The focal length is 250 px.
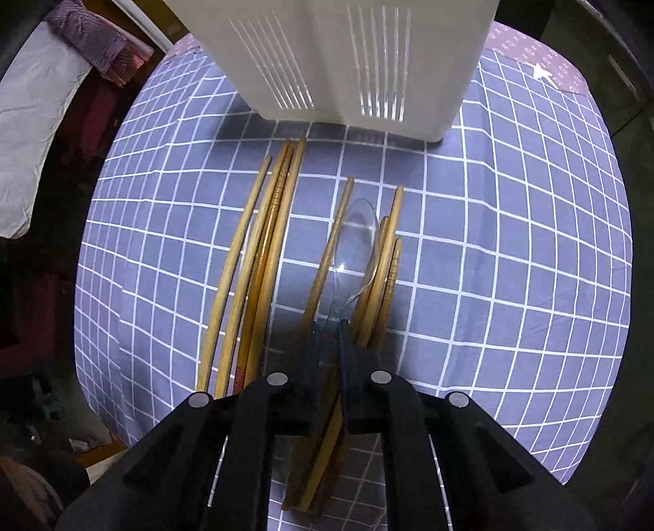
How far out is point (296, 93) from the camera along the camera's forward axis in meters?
0.121

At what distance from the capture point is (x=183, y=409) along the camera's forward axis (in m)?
0.062

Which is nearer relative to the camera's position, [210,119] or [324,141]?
[324,141]

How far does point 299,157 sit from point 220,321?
0.118m

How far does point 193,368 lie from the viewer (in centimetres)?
15.7

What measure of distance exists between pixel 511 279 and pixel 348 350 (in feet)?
0.362

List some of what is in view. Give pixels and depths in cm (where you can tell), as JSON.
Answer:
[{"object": "clear plastic spoon", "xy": [355, 241]}, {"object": "holder", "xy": [327, 61], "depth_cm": 8.9}, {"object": "blue checked cloth", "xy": [511, 245], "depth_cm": 12.4}]

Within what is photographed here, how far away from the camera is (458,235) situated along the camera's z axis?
5.15 inches

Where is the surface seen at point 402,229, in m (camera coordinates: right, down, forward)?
(0.044, -0.023, 0.138)

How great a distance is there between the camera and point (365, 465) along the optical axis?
5.08 inches

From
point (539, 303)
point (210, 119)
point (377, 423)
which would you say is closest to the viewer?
point (377, 423)

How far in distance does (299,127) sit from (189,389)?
0.209 metres

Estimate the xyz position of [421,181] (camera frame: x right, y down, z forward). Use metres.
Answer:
(0.058, -0.053, 0.137)

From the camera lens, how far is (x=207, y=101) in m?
0.177

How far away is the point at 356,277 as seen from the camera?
0.141 meters

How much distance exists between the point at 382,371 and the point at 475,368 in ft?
0.273

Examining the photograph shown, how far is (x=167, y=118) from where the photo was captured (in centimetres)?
18.8

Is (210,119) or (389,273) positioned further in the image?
(210,119)
